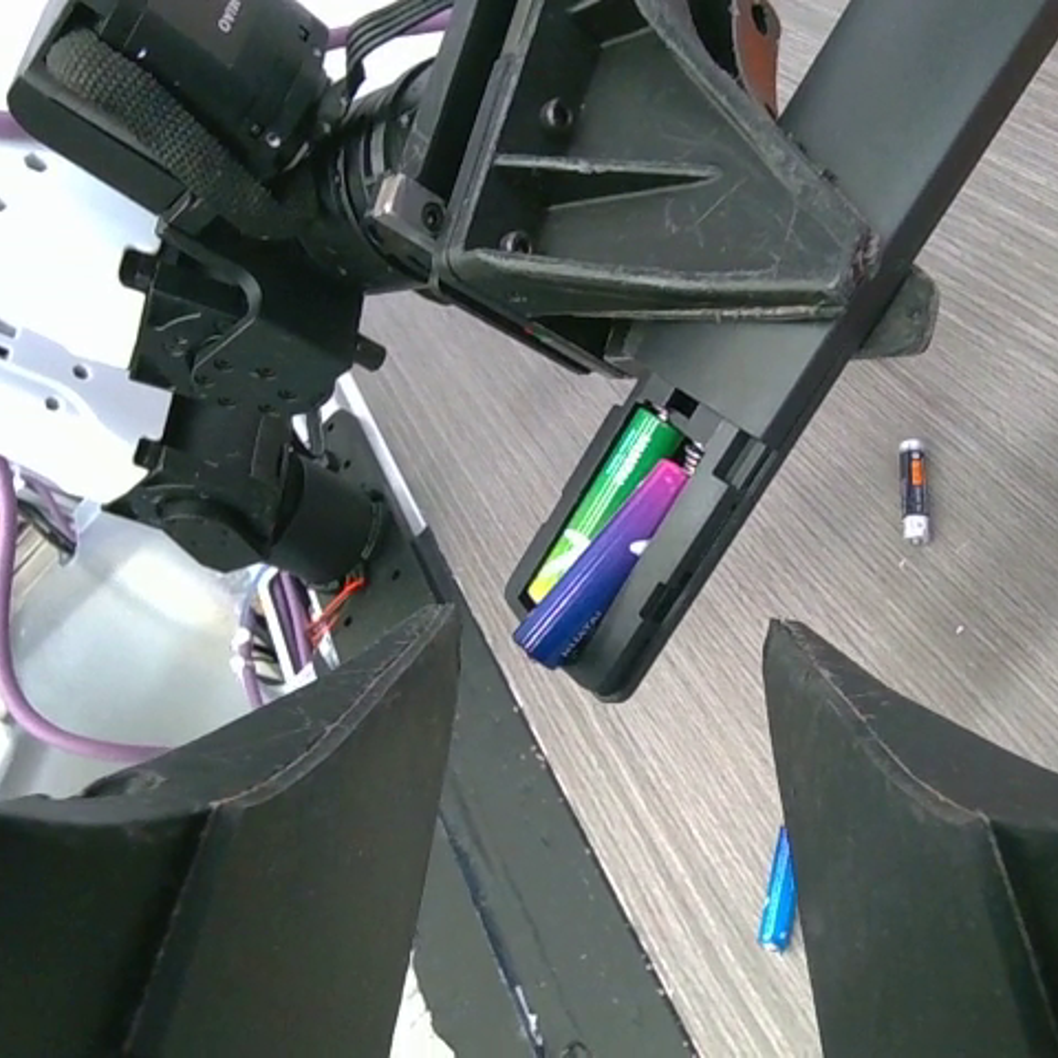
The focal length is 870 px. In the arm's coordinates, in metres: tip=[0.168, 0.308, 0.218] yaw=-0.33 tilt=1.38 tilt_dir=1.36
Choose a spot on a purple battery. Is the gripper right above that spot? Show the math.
Purple battery: pixel (569, 611)
Going straight down, the gripper lands at: (625, 641)
Gap right in the image ≈ -0.008 m
Gap up in the image ≈ 0.006 m
Image right, in the arm's axes = (cos(yaw), sin(yaw)) = (cos(-0.33), sin(-0.33)) = (0.946, -0.324)
Image up, in the arm's axes = (-sin(yaw), cos(yaw)) = (0.324, 0.946)
Move = gap right × image right + gap up × image up = -0.008 × (0.946, -0.324) + 0.006 × (0.324, 0.946) = (-0.006, 0.008) m
New position = tip + move = (0.168, 0.308) + (-0.006, 0.008) = (0.162, 0.316) m
Length of the move = √((-0.006)² + 0.008²) = 0.010 m
Lined up (within 0.02 m)? 0.010 < 0.02, so yes
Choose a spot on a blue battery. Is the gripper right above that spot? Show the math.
Blue battery: pixel (776, 926)
Going straight down, the gripper lands at: (625, 641)
Gap right in the image ≈ -0.051 m, after correcting for the viewing angle (in raw pixels, the point is right of the landing spot)
Gap up in the image ≈ -0.039 m
Image right, in the arm's axes = (cos(yaw), sin(yaw)) = (cos(-0.33), sin(-0.33)) = (0.946, -0.324)
Image up, in the arm's axes = (-sin(yaw), cos(yaw)) = (0.324, 0.946)
Move = gap right × image right + gap up × image up = -0.051 × (0.946, -0.324) + (-0.039) × (0.324, 0.946) = (-0.061, -0.020) m
New position = tip + move = (0.168, 0.308) + (-0.061, -0.020) = (0.107, 0.288) m
Length of the move = √((-0.061)² + (-0.020)²) = 0.064 m
Lined up (within 0.02 m)? 0.064 ≥ 0.02, so no
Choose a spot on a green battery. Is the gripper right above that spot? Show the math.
Green battery: pixel (649, 439)
Going straight down, the gripper lands at: (625, 641)
Gap right in the image ≈ 0.010 m
Gap up in the image ≈ 0.035 m
Image right, in the arm's axes = (cos(yaw), sin(yaw)) = (cos(-0.33), sin(-0.33)) = (0.946, -0.324)
Image up, in the arm's axes = (-sin(yaw), cos(yaw)) = (0.324, 0.946)
Move = gap right × image right + gap up × image up = 0.010 × (0.946, -0.324) + 0.035 × (0.324, 0.946) = (0.021, 0.030) m
New position = tip + move = (0.168, 0.308) + (0.021, 0.030) = (0.189, 0.338) m
Length of the move = √(0.021² + 0.030²) = 0.037 m
Lined up (within 0.02 m)? 0.037 ≥ 0.02, so no
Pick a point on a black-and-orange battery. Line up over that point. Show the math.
Black-and-orange battery: pixel (913, 450)
Going straight down, the gripper lands at: (625, 641)
Gap right in the image ≈ 0.023 m
Gap up in the image ≈ 0.131 m
Image right, in the arm's axes = (cos(yaw), sin(yaw)) = (cos(-0.33), sin(-0.33)) = (0.946, -0.324)
Image up, in the arm's axes = (-sin(yaw), cos(yaw)) = (0.324, 0.946)
Move = gap right × image right + gap up × image up = 0.023 × (0.946, -0.324) + 0.131 × (0.324, 0.946) = (0.064, 0.116) m
New position = tip + move = (0.168, 0.308) + (0.064, 0.116) = (0.232, 0.424) m
Length of the move = √(0.064² + 0.116²) = 0.132 m
Already lined up (within 0.02 m)? 0.132 ≥ 0.02, so no
